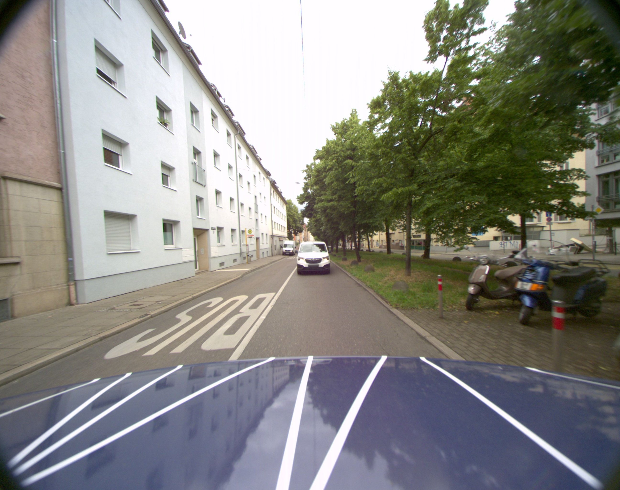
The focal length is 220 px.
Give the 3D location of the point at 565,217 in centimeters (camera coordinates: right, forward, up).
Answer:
(855, 732, 101)

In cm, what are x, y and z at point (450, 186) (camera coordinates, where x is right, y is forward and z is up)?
(425, 666, 186)

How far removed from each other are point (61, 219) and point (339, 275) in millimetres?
10224

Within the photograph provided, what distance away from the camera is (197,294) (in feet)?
26.7

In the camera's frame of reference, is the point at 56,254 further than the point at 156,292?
No

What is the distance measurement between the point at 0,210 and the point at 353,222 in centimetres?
1426

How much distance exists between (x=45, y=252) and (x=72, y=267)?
699 mm

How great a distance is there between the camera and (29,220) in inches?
219

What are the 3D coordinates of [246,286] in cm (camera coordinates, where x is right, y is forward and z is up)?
(-293, 976, -176)

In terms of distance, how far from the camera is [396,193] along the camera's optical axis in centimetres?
691

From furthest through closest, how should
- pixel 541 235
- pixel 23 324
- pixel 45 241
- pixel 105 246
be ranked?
pixel 541 235
pixel 105 246
pixel 45 241
pixel 23 324

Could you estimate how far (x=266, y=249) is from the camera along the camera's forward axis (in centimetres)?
3205

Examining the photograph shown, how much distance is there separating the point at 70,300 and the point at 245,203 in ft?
57.2

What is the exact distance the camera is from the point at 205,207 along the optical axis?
1408 cm

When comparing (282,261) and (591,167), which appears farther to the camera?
(282,261)

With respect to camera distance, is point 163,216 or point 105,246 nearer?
point 105,246

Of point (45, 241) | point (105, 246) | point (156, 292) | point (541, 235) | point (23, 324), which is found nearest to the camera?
point (23, 324)

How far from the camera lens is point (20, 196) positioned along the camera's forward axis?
17.7 ft

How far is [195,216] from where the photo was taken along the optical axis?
41.7 ft

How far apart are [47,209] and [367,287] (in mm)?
9541

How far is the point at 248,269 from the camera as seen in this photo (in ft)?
52.0

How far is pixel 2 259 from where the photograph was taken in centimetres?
511

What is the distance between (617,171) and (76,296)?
25.8 m
